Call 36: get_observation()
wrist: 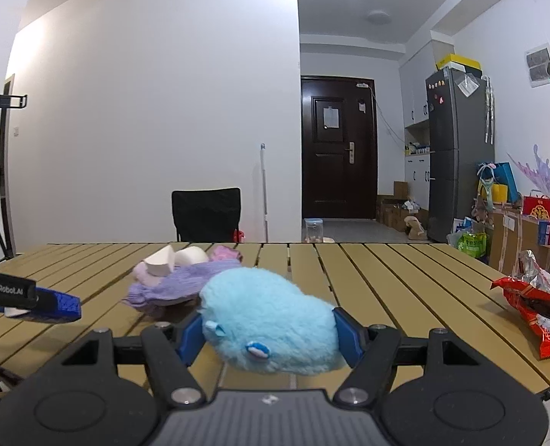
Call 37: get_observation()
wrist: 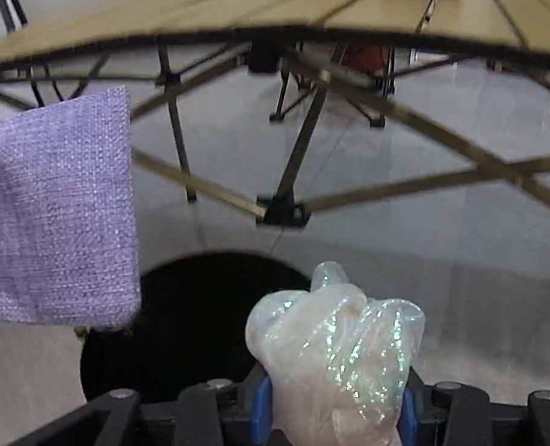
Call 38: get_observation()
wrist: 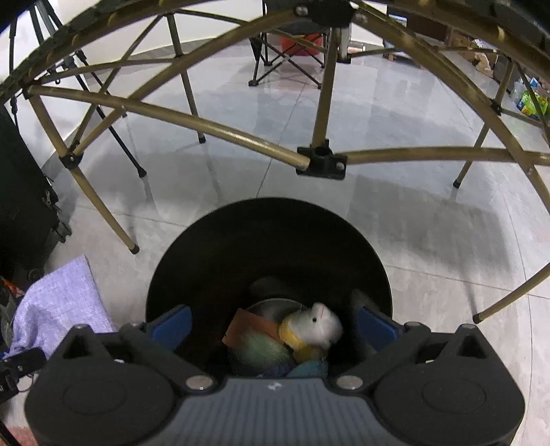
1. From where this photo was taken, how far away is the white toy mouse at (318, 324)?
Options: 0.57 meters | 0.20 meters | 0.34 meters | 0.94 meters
0.34 meters
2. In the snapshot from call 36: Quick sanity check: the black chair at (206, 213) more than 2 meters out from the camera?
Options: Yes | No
No
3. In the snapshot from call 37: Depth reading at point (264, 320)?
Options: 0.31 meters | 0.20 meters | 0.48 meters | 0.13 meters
0.13 meters
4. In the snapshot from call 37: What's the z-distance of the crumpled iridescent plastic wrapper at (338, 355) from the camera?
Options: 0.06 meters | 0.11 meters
0.11 meters
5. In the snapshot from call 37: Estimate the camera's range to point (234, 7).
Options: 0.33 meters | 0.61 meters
0.33 meters
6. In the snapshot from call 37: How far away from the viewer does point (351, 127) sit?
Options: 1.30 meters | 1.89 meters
1.30 meters
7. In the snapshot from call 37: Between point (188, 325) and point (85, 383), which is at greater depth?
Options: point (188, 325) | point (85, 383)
point (188, 325)
